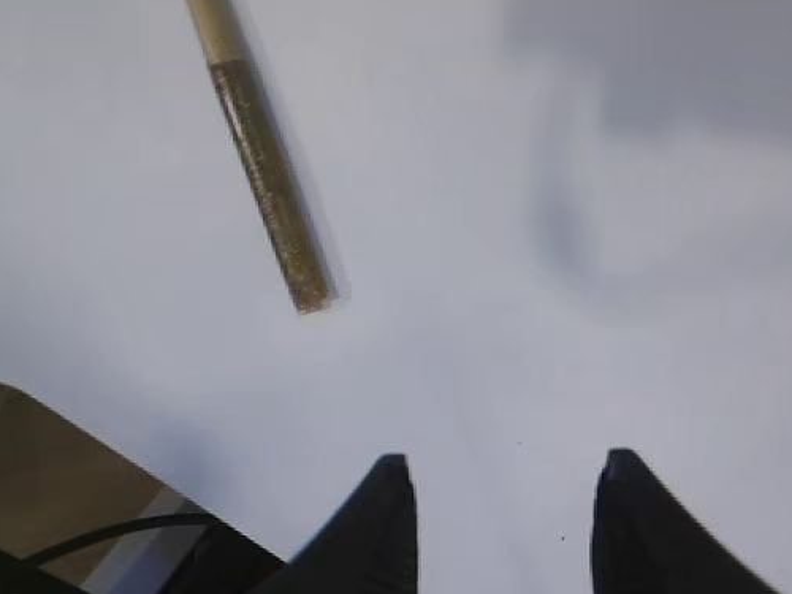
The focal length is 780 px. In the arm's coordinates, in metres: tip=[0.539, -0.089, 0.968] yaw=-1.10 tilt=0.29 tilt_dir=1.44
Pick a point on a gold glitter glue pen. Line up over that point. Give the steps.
Gold glitter glue pen: at (235, 78)
Where the gripper would land: (601, 259)
Offset right in the image ≈ -0.138 m
Offset up in the image ≈ 0.062 m
Image right, in the arm's axes = (cos(yaw), sin(yaw)) = (cos(-1.10), sin(-1.10)) = (0.454, -0.891)
Image up, in the arm's axes = (-sin(yaw), cos(yaw)) = (0.891, 0.454)
Move = offset right × image right + offset up × image up = -0.138 × (0.454, -0.891) + 0.062 × (0.891, 0.454) = (-0.007, 0.151) m
New position = tip + move = (0.539, -0.089) + (-0.007, 0.151) = (0.532, 0.062) m
Length of the move = √((-0.007)² + 0.151²) = 0.151 m
Lined up before the move (within 0.02 m)? 0.151 ≥ 0.02, so no
